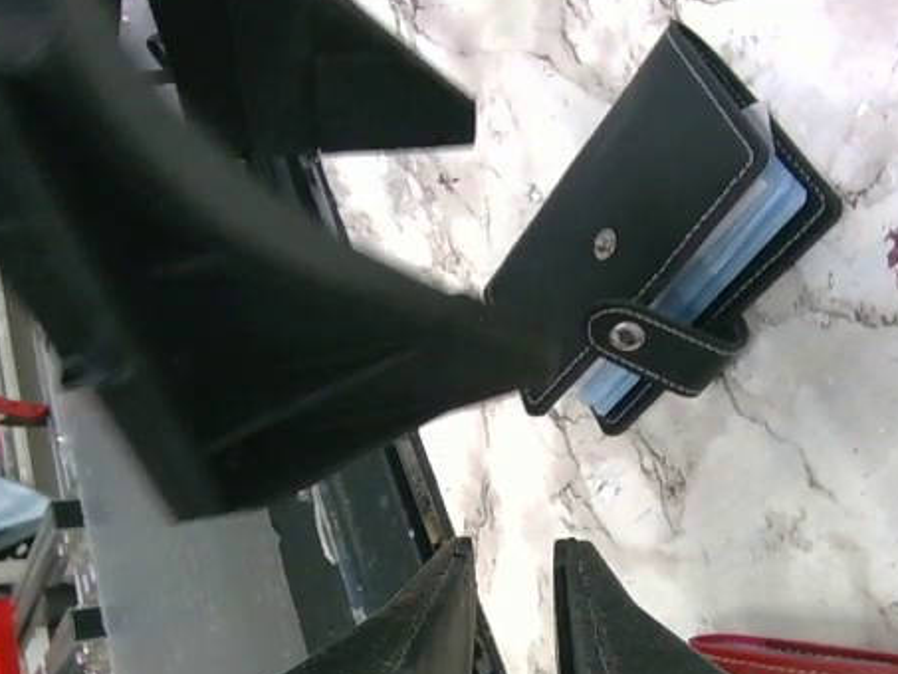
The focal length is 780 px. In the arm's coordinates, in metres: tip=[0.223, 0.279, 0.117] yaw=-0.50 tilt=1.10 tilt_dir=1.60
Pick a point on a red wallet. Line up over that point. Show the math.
Red wallet: at (791, 665)
Where the gripper would land: (789, 520)
Offset right in the image ≈ 0.008 m
Offset up in the image ≈ -0.038 m
Image right, in the arm's axes = (cos(yaw), sin(yaw)) = (cos(-0.50), sin(-0.50)) = (0.878, -0.479)
Image up, in the arm's axes = (-sin(yaw), cos(yaw)) = (0.479, 0.878)
Move = offset right · image right + offset up · image up = 0.008 · (0.878, -0.479) + (-0.038) · (0.479, 0.878) = (-0.011, -0.037) m
New position = tip + move = (0.223, 0.279) + (-0.011, -0.037) = (0.212, 0.242) m
Length of the move = √((-0.011)² + (-0.037)²) = 0.039 m
Already lined up (within 0.02 m)? 0.039 ≥ 0.02, so no
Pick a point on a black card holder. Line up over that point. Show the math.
Black card holder: at (673, 155)
Where the gripper would land: (789, 520)
Offset right in the image ≈ -0.013 m
Offset up in the image ≈ 0.100 m
Image right, in the arm's axes = (cos(yaw), sin(yaw)) = (cos(-0.50), sin(-0.50)) = (0.878, -0.479)
Image up, in the arm's axes = (-sin(yaw), cos(yaw)) = (0.479, 0.878)
Move = offset right · image right + offset up · image up = -0.013 · (0.878, -0.479) + 0.100 · (0.479, 0.878) = (0.036, 0.094) m
New position = tip + move = (0.223, 0.279) + (0.036, 0.094) = (0.259, 0.373) m
Length of the move = √(0.036² + 0.094²) = 0.101 m
Already lined up (within 0.02 m)? 0.101 ≥ 0.02, so no
